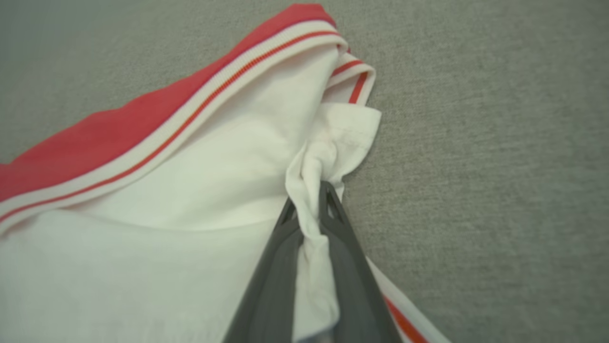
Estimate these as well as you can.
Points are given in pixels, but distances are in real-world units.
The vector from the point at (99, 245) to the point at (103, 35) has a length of 0.234 meters.
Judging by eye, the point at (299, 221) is 0.078 meters from the camera.
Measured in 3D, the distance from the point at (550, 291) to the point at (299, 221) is 0.076 meters.
